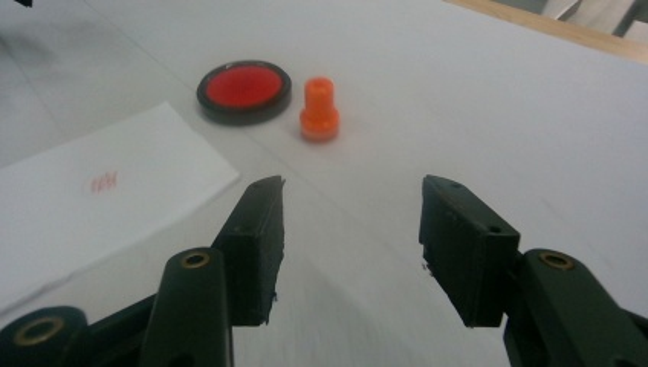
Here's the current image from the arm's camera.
In reality, the stamp seen at (318, 109) is 0.022 metres wide.
Lengthwise, the stamp seen at (318, 109) comes in at around 0.042 metres.
From the lens, the stamp seen at (318, 109) is about 0.213 metres away.
